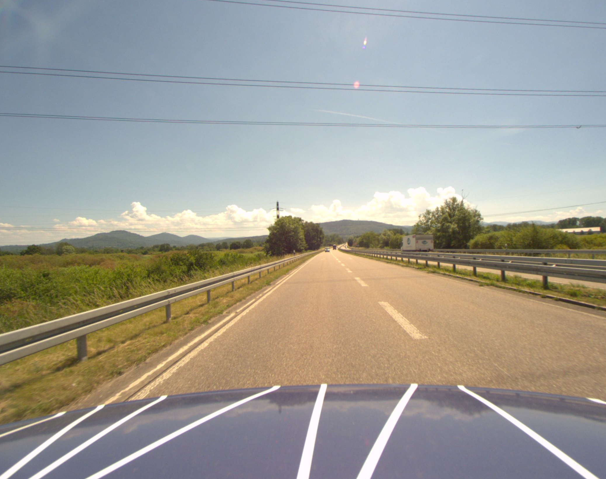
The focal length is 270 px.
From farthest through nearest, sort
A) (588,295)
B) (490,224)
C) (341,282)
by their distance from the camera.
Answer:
(490,224), (341,282), (588,295)

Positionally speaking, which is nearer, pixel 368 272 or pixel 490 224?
pixel 368 272

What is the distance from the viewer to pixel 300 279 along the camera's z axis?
46.0 ft

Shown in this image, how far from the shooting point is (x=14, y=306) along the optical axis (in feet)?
41.5

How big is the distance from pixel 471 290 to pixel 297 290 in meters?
6.33

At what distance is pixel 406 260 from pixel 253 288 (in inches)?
740

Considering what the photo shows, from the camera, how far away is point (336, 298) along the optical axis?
8.41 metres

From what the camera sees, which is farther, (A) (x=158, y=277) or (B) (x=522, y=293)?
(A) (x=158, y=277)

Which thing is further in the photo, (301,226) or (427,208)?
(427,208)

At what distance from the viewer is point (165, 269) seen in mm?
23254

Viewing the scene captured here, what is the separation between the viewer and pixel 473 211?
65210 millimetres

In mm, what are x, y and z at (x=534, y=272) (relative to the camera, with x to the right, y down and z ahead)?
(7175, 1028, 7637)

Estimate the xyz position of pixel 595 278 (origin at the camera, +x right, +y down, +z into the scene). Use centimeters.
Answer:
(704, 92, 581)

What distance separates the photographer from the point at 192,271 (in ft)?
80.8

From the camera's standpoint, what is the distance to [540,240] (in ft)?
117

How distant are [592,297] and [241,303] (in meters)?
9.62

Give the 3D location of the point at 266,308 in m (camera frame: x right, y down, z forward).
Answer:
(-1.02, 1.95, 7.60)

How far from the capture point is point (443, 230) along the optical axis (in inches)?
2494

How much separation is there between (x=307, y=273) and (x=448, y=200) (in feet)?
187

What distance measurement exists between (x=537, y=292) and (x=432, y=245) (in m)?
29.0

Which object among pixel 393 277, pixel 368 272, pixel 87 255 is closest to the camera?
pixel 393 277

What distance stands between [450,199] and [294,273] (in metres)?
56.9

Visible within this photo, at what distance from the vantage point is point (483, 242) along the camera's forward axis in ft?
152
